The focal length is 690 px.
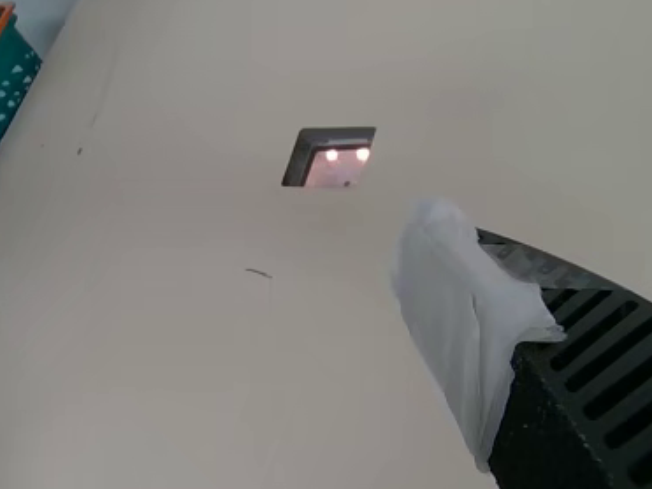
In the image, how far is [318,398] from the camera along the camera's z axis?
0.423 m

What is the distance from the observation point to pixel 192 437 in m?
0.444

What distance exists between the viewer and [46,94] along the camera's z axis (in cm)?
70.0

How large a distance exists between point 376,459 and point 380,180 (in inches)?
7.34

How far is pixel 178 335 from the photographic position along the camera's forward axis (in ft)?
1.595

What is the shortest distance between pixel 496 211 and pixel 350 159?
0.114 m

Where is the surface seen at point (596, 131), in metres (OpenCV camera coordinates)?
(0.160, -0.068, 0.436)

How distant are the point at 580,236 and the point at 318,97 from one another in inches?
8.87

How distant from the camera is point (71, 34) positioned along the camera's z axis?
28.73 inches

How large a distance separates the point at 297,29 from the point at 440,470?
37.6 cm

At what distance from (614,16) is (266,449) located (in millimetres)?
352

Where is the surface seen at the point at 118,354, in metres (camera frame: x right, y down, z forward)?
(-0.155, 0.082, 0.500)

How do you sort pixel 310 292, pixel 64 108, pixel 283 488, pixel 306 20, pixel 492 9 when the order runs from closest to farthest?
pixel 283 488
pixel 310 292
pixel 492 9
pixel 306 20
pixel 64 108

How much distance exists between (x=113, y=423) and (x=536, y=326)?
44.1 cm

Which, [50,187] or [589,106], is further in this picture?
[50,187]

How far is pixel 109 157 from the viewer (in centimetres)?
60.8

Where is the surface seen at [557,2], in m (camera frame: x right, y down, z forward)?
(0.155, -0.164, 0.491)

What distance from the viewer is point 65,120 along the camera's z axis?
0.662m

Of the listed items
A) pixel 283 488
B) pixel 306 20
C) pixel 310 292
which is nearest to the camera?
pixel 283 488

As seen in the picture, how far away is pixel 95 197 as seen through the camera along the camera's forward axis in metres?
0.591

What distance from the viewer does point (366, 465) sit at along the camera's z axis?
0.394 metres

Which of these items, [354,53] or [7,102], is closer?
[354,53]
